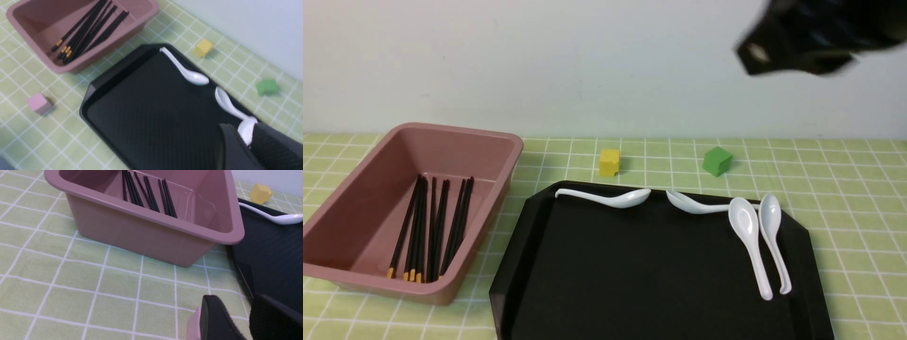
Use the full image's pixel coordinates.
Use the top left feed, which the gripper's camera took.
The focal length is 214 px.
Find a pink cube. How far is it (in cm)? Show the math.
Location: (37, 104)
Opposite edges: (32, 96), (47, 112)
Size in the image = sqrt((47 - 32)^2 + (112 - 96)^2) = 22 px
Actual size ≈ 5.1 cm
Depth = focal length * actual size / size in the image = 214 * 5.1 / 22 = 49.6 cm
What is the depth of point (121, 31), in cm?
49.9
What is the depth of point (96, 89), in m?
0.50
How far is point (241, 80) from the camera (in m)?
0.56
